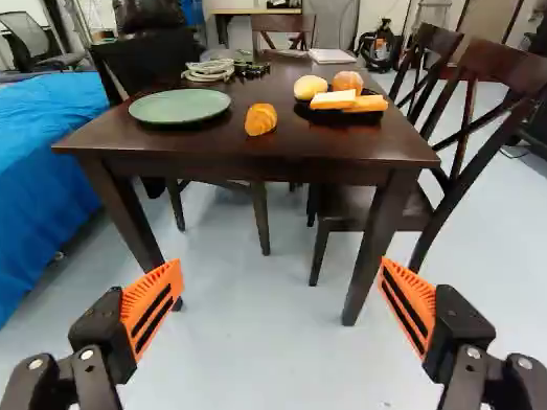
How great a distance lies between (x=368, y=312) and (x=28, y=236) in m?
1.346

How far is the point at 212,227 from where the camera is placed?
132.3 centimetres

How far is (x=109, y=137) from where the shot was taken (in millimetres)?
551

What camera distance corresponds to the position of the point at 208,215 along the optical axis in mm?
1395

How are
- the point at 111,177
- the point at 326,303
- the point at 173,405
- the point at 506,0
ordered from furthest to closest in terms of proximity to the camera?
the point at 506,0 > the point at 326,303 > the point at 173,405 > the point at 111,177

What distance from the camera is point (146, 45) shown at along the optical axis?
0.861m

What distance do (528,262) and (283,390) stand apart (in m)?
1.306

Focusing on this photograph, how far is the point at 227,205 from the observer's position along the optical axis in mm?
1464

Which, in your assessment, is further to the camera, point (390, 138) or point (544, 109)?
point (544, 109)

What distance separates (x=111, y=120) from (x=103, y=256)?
0.792 meters

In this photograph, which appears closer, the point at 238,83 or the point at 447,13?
the point at 238,83

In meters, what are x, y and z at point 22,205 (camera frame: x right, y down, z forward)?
(-0.920, 0.002, 0.917)

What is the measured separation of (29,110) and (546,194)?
10.011 feet

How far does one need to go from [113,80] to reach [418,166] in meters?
0.865

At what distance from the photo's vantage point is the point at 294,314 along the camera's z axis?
959 millimetres

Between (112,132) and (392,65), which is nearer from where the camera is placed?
(112,132)

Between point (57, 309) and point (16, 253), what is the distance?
25.4 cm

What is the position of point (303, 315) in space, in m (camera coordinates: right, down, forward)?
(0.118, 0.429, 0.957)

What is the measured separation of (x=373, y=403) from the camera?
74.1 centimetres

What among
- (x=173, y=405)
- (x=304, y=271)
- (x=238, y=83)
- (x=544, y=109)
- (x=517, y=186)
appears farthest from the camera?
(x=544, y=109)

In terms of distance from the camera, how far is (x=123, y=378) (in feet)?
0.388

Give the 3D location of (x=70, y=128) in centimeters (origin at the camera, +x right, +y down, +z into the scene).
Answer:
(-88.0, -33.2, 109.8)

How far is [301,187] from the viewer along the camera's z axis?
1.605 meters
